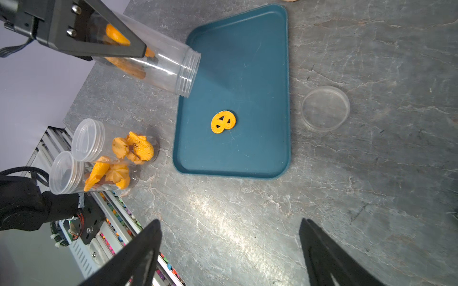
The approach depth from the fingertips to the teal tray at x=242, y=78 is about 26 cm.
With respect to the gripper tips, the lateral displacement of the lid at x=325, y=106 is 15 cm right.
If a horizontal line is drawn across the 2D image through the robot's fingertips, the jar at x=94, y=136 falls above it.
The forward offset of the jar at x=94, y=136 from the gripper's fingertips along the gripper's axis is 16 cm.
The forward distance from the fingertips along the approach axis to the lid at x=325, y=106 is 18 cm.
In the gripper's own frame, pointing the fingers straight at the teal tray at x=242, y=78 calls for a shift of 2 cm right and 5 cm up.
